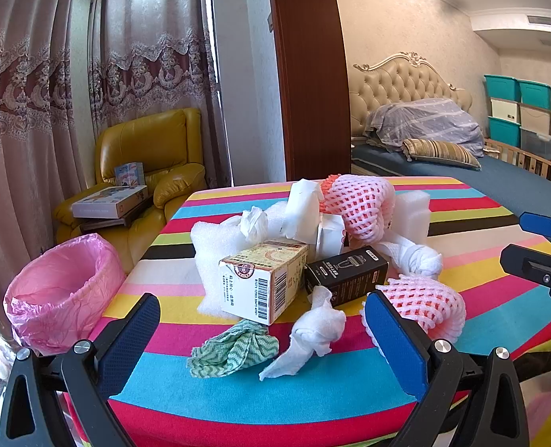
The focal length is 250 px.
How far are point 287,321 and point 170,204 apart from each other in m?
0.953

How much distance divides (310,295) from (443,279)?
0.172 meters

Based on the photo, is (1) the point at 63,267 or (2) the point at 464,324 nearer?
(2) the point at 464,324

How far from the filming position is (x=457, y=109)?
62.61 inches

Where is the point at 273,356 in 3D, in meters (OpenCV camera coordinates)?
(-0.001, 0.114, 0.188)

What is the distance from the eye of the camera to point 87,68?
117.8 cm

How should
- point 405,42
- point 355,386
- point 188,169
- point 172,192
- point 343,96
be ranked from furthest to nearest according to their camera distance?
point 405,42 → point 188,169 → point 172,192 → point 343,96 → point 355,386

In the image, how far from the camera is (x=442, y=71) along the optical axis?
184.7 cm

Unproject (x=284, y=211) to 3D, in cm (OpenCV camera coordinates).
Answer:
(1.0, -1.3, 27.7)

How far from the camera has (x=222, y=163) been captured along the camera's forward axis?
1.801 metres

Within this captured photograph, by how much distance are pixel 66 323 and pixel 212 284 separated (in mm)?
193

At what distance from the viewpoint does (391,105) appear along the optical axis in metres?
1.594

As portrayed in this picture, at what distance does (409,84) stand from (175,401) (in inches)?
103.95

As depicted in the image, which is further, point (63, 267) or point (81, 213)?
point (81, 213)

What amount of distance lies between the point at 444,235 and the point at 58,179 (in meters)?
1.779

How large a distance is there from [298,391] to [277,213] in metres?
0.183

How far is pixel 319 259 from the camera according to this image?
0.263m

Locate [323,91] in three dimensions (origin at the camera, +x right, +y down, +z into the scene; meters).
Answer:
(0.183, -0.497, 0.813)

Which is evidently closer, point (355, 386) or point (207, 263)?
point (355, 386)

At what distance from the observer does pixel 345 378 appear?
0.530ft

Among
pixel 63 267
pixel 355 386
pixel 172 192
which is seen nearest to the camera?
pixel 355 386

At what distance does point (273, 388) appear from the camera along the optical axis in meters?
0.160

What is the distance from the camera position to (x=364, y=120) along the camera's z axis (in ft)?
6.268
